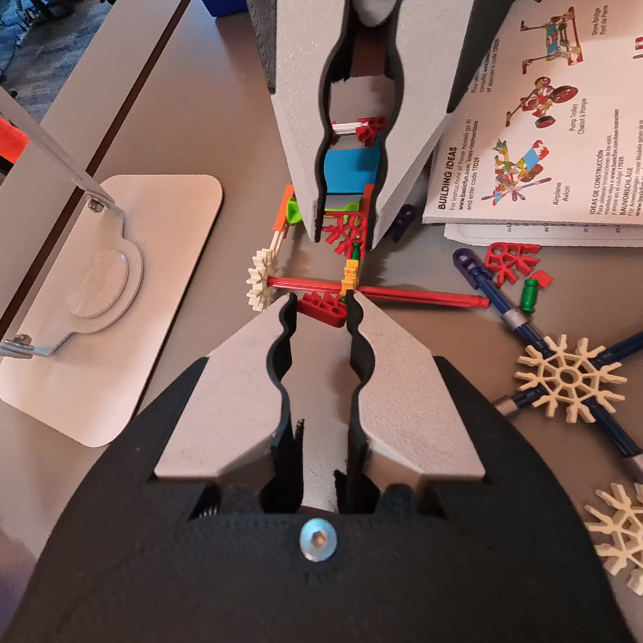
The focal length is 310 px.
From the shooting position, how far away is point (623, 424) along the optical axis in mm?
128

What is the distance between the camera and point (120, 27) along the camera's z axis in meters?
0.432

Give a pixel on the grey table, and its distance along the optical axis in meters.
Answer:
(233, 101), 0.291 meters

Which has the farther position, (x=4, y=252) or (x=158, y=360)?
(x=4, y=252)

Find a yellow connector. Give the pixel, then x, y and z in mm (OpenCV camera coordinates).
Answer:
[350,275], at (15, -24, 164)

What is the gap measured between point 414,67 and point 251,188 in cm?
15.8

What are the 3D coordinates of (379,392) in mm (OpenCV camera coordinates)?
(15, 19, 81)

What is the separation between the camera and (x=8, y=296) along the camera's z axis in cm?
30.7

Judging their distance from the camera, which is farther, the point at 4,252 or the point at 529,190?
the point at 4,252

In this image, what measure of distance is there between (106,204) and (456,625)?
1.100 feet

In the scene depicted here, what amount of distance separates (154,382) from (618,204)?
27.9cm

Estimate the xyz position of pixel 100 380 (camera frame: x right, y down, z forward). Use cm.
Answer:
(-16.5, 4.5, 22.6)

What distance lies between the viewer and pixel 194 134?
294 mm

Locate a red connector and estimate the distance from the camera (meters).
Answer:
(322, 308), 0.140 meters

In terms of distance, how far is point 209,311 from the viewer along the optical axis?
21.9 centimetres

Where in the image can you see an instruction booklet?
[568,141]

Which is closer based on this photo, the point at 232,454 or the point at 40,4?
the point at 232,454

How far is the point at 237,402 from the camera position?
7.8 centimetres

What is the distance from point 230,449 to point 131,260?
0.242 metres

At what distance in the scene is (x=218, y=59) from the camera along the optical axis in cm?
32.3

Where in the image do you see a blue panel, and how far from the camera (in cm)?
(345, 170), 21.4 cm

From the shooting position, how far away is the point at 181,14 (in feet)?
1.261

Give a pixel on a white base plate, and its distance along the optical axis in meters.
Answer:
(87, 377), 0.231 meters
